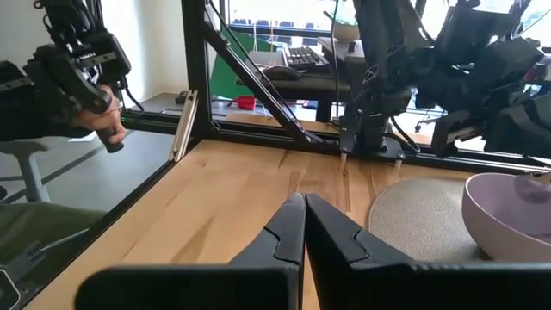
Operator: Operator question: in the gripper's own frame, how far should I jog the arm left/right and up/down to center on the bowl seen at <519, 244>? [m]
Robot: right 0.235 metres, down 0.131 metres
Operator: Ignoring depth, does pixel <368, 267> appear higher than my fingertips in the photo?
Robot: no
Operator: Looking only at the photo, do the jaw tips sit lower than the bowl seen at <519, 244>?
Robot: no
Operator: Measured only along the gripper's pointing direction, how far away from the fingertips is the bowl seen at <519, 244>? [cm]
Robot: 13.9 centimetres
